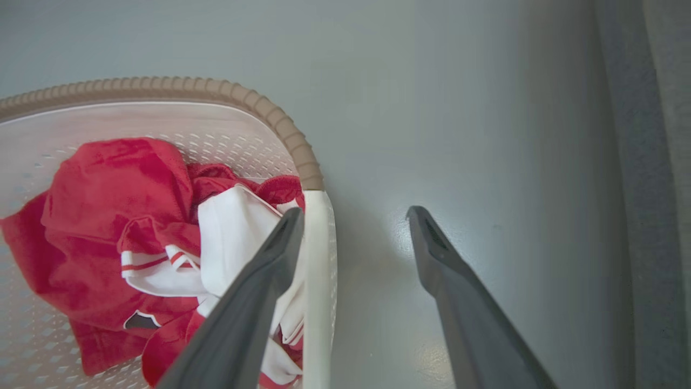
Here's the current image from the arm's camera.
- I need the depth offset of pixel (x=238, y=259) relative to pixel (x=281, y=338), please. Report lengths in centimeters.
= -3
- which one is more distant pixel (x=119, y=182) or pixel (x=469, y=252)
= pixel (x=469, y=252)
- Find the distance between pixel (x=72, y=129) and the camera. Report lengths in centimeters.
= 17
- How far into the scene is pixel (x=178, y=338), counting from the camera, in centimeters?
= 20
